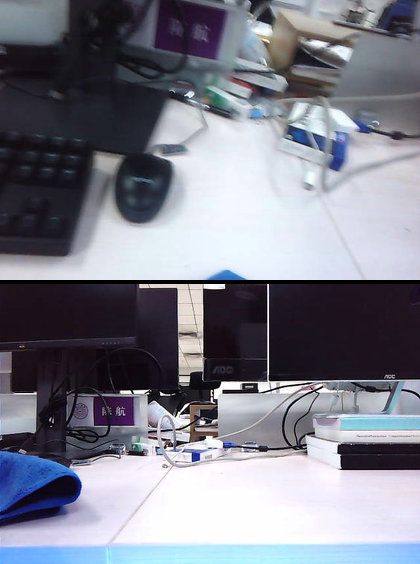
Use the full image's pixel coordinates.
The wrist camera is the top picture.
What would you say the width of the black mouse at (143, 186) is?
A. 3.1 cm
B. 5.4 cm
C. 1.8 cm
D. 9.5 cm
B

